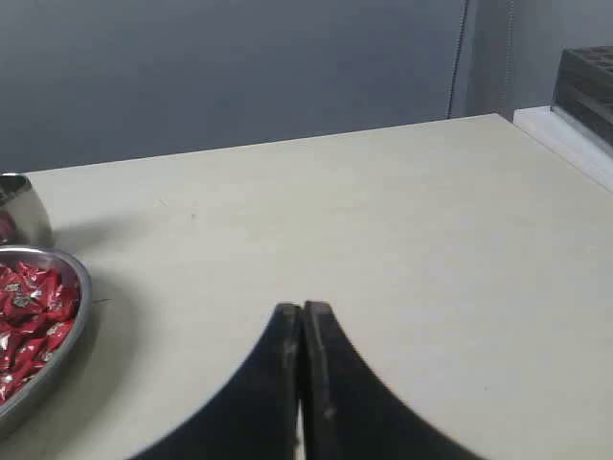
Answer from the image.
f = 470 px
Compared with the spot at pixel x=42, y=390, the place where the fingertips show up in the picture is higher.
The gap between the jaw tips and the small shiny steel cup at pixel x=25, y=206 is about 0.42 m.
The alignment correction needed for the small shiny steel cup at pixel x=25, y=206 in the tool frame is 0.26 m to the left and 0.08 m down.
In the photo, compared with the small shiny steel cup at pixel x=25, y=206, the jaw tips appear lower.
